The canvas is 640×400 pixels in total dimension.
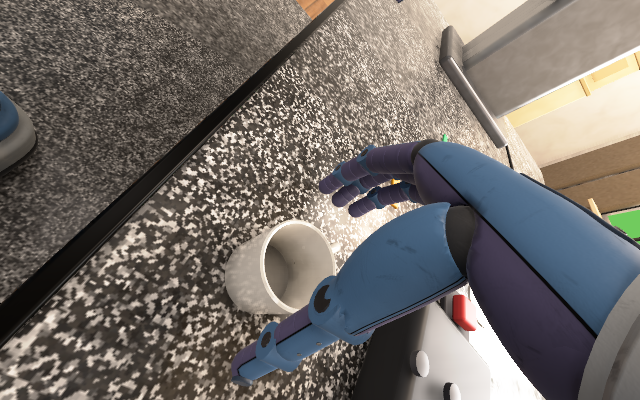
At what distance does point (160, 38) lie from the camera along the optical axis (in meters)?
1.267

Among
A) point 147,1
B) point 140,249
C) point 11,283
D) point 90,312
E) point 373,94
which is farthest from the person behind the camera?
point 147,1

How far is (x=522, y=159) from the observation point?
5.448 ft

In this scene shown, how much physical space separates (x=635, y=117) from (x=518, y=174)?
577.1 cm

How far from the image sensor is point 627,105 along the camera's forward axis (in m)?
3.663

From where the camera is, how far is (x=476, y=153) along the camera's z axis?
0.101 meters

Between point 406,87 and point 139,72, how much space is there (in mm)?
1111

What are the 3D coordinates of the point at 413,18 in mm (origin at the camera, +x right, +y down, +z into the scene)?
(382, -742, 1097)

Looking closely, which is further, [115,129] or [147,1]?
[147,1]

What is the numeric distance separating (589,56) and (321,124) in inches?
48.00

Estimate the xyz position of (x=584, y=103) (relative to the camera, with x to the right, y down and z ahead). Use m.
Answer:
(3.752, -1.369, 3.805)

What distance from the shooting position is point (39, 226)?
80.4 cm

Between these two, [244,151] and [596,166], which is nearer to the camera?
[244,151]

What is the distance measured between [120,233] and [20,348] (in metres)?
0.094

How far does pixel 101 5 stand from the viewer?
1139mm

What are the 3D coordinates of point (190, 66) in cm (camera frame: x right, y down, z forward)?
(-63.9, -65.9, 132.3)

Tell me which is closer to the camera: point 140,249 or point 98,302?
point 98,302

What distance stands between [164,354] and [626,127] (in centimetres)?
592.0

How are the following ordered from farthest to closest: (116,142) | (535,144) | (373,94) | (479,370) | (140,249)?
(535,144)
(116,142)
(373,94)
(479,370)
(140,249)

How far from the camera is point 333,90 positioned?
0.537m

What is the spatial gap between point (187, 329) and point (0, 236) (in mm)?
918

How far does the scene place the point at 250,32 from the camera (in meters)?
1.686

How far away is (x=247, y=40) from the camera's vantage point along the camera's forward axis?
164.5 cm
